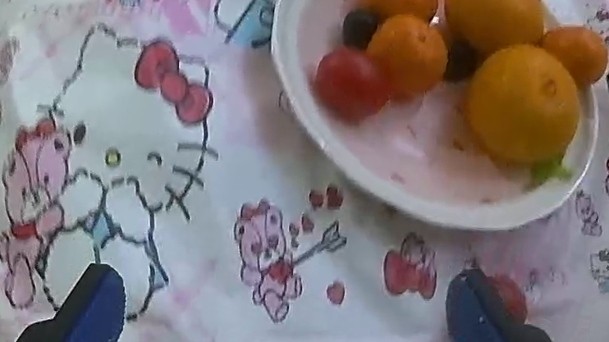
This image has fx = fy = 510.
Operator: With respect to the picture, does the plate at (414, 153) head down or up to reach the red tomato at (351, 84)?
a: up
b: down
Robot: a
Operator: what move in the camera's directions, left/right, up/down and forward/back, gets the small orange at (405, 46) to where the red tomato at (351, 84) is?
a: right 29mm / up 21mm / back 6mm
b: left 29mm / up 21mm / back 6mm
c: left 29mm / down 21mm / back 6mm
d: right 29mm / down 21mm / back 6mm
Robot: c
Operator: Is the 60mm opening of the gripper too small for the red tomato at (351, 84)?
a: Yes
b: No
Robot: b
